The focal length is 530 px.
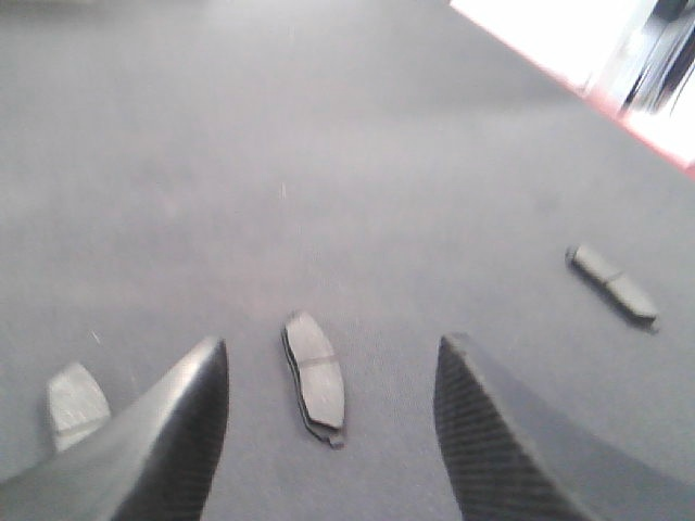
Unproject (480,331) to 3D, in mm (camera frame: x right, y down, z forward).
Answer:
(132, 84, 480)

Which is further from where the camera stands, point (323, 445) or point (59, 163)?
point (59, 163)

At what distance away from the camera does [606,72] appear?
0.933 m

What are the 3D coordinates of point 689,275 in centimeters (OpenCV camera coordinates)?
(39.6, 4.1, 59.7)

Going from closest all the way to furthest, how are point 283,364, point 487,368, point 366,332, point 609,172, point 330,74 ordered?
point 487,368 < point 283,364 < point 366,332 < point 609,172 < point 330,74

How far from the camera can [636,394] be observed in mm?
460

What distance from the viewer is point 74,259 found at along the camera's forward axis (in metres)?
0.459

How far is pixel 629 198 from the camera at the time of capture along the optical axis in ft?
2.293

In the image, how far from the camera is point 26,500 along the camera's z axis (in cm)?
6.5

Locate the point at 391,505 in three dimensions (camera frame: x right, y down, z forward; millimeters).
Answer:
(39, 177, 356)

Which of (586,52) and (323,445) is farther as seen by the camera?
(586,52)

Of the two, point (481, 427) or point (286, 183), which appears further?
point (286, 183)

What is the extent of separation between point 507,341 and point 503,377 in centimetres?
40.0

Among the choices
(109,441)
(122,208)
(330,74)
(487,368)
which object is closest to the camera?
(109,441)

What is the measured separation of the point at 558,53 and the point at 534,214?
54.4cm

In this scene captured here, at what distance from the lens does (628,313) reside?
1.712 feet

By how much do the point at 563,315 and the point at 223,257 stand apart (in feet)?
1.072

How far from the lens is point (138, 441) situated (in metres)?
0.081

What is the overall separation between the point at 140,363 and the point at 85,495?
0.356m

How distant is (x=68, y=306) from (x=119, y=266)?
54 mm

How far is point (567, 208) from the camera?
653mm

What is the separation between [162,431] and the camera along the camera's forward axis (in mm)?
85

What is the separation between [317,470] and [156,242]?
250 millimetres
